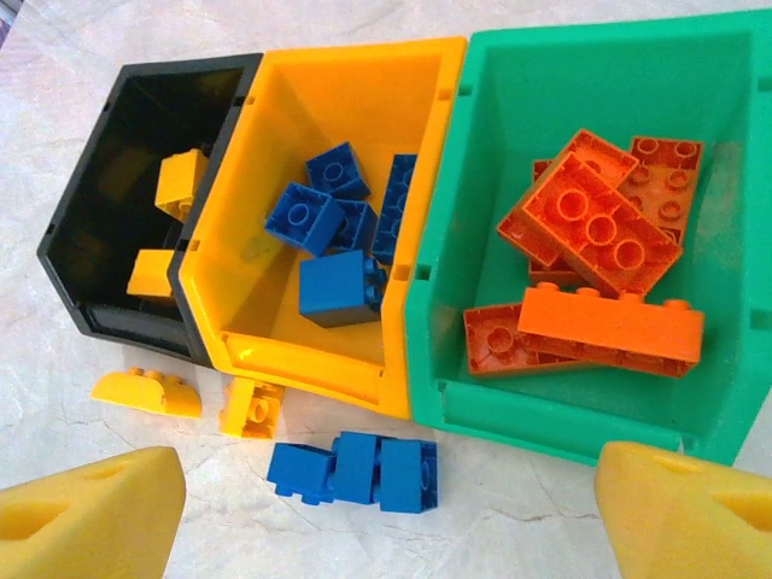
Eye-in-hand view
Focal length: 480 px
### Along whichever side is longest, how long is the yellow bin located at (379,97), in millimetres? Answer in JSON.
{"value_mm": 180}

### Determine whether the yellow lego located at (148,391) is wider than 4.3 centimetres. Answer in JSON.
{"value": false}

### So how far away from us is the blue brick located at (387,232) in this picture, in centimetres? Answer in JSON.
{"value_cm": 26.6}

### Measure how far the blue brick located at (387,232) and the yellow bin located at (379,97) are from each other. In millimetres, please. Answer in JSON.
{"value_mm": 73}

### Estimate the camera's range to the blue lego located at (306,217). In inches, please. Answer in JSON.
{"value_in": 10.1}

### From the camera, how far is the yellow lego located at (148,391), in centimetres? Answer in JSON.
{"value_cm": 28.1}

